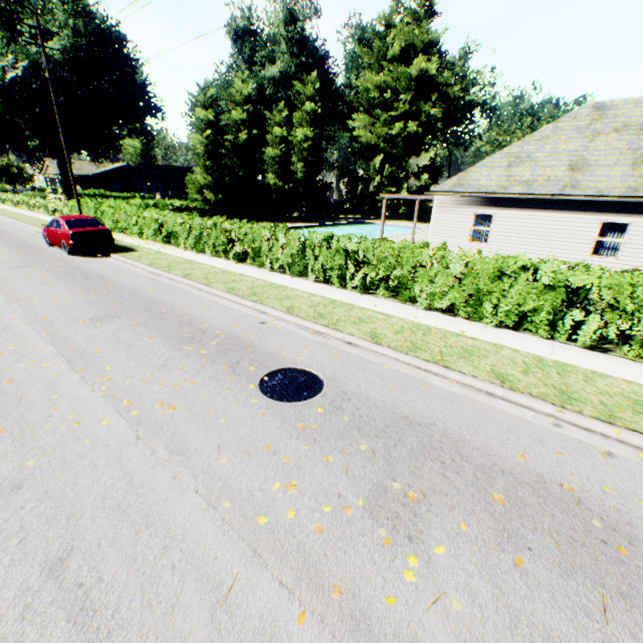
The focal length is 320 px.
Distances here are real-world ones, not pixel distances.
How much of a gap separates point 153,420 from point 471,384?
523 centimetres

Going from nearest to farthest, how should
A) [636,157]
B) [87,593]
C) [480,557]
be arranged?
[87,593]
[480,557]
[636,157]

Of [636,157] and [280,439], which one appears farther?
[636,157]

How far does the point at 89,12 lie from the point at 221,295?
1725 inches

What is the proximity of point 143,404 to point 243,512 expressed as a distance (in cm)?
260

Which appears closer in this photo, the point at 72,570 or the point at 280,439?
the point at 72,570

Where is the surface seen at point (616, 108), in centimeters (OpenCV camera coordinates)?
(1403, -1016, 1530)

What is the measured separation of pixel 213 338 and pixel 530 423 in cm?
620

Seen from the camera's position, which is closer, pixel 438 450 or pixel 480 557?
pixel 480 557

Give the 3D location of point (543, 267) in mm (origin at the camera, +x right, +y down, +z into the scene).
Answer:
(5082, -1233, 7375)

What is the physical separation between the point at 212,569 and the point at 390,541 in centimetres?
165

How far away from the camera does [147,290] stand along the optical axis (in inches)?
408

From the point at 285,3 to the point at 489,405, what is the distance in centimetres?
5263

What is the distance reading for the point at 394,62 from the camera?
3919 cm

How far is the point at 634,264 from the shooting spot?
1304cm

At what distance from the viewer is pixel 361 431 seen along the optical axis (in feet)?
14.9

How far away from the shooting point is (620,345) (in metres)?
7.72

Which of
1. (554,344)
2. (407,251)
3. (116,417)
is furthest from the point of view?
(407,251)

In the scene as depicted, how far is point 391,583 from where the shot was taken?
278 centimetres

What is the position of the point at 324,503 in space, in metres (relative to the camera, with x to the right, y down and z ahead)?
(0.03, 1.97, 3.47)

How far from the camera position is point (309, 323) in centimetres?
802

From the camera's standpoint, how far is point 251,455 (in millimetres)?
4055

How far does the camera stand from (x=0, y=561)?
111 inches
